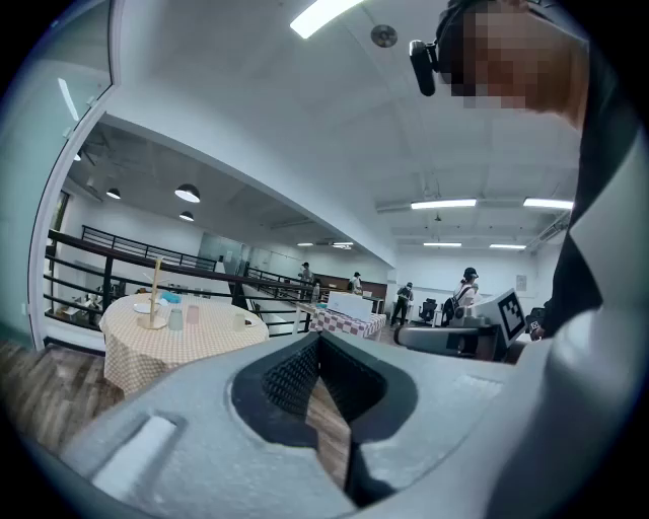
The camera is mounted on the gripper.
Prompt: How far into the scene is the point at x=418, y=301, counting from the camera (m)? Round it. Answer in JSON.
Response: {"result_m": 5.3}

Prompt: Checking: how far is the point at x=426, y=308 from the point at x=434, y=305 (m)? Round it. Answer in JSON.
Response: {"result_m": 0.3}

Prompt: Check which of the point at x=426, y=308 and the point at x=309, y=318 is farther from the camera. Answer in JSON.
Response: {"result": "point at x=426, y=308"}

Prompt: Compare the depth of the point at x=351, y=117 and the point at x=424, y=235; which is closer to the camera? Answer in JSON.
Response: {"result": "point at x=351, y=117"}

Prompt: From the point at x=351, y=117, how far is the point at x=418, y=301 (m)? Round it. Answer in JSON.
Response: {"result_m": 6.2}

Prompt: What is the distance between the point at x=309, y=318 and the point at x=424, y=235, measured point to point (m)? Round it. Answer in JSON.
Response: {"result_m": 5.2}

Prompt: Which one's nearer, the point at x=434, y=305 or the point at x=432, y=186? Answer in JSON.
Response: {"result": "point at x=432, y=186"}

